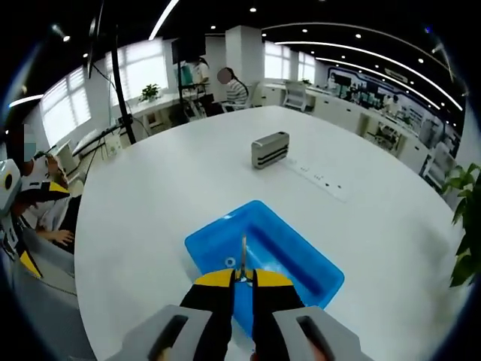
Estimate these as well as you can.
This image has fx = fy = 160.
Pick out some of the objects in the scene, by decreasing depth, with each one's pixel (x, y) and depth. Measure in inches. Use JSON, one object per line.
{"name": "black monitor", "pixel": [342, 80], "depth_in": 125.4}
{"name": "office chair", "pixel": [295, 98], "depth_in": 89.0}
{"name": "green potted plant", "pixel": [150, 92], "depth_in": 78.9}
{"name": "office chair", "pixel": [248, 104], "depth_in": 74.4}
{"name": "white power strip", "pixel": [318, 177], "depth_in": 13.9}
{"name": "grey metal box", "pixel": [267, 150], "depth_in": 13.8}
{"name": "blue plastic tray", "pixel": [272, 244], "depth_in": 8.8}
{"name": "metal ring", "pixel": [230, 262], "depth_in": 8.2}

